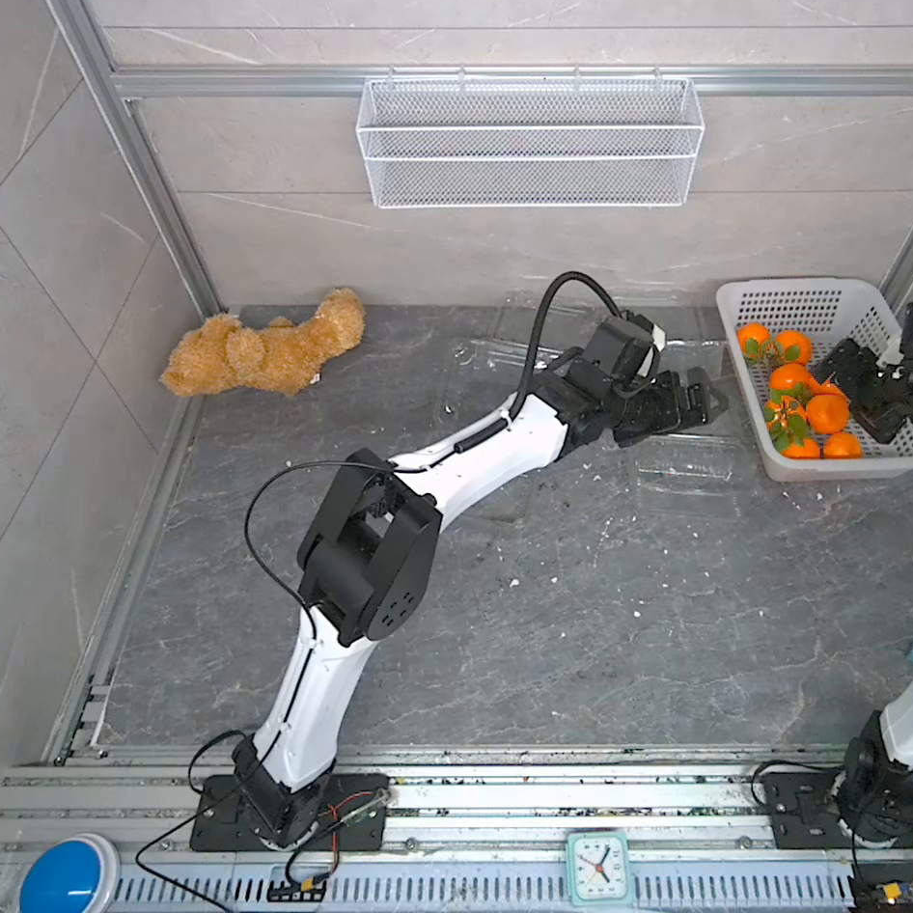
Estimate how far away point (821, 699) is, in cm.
82.7
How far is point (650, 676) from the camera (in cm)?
84.5
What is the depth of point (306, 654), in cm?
58.6
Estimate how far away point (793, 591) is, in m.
0.916
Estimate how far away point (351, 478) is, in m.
0.548
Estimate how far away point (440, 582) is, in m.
0.920
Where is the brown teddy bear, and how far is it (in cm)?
(226, 351), 98.8 cm
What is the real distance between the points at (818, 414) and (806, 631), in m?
0.300
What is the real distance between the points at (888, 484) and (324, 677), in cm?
82.5
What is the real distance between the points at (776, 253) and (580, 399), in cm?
64.8
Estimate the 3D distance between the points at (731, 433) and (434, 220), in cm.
56.9
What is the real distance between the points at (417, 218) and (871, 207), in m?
0.719
